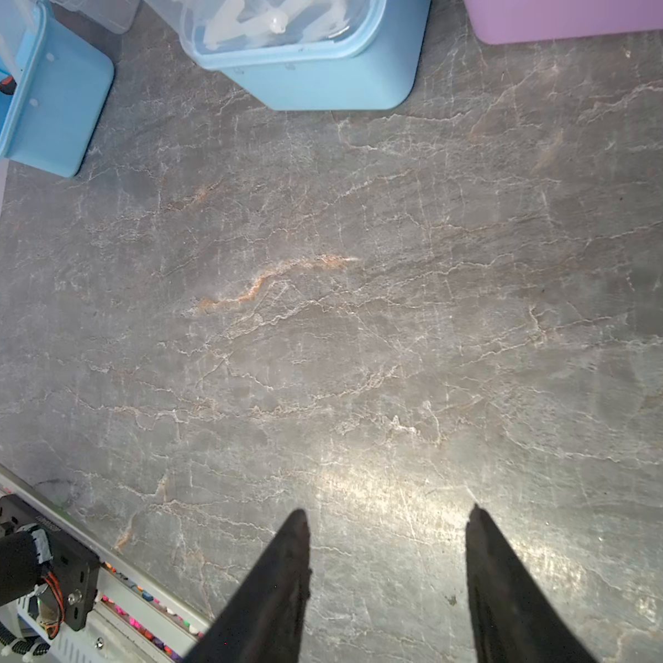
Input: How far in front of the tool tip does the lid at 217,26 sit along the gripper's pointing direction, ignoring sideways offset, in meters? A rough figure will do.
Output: Approximately 0.24m
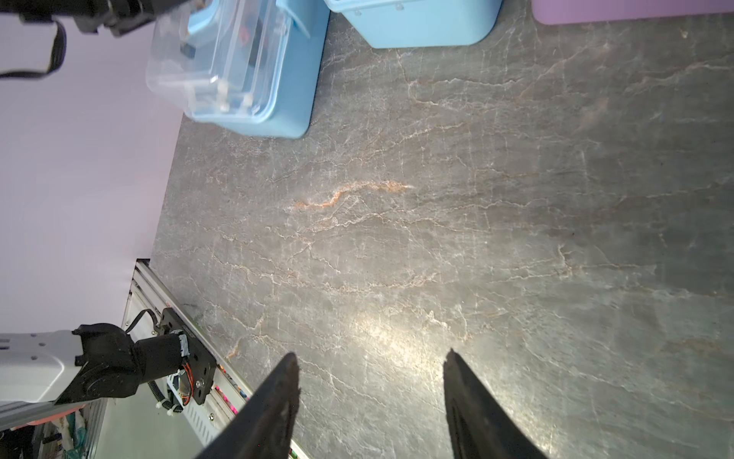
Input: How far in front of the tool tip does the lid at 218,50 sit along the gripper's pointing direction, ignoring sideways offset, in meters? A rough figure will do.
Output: Approximately 0.27m
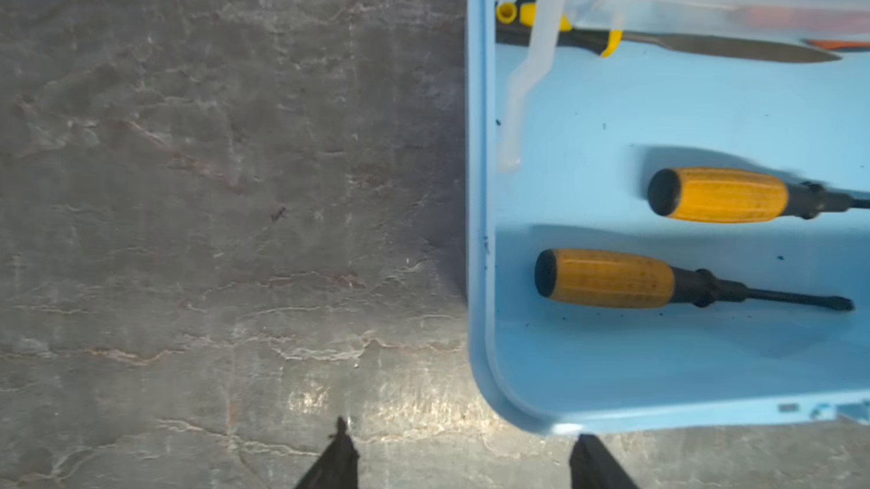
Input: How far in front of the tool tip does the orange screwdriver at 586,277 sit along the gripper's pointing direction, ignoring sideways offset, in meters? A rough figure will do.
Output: Approximately 0.07m
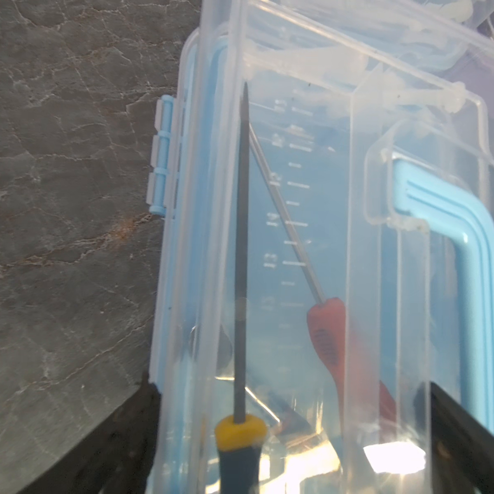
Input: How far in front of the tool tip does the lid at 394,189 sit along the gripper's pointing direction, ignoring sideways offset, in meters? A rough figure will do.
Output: Approximately 0.02m
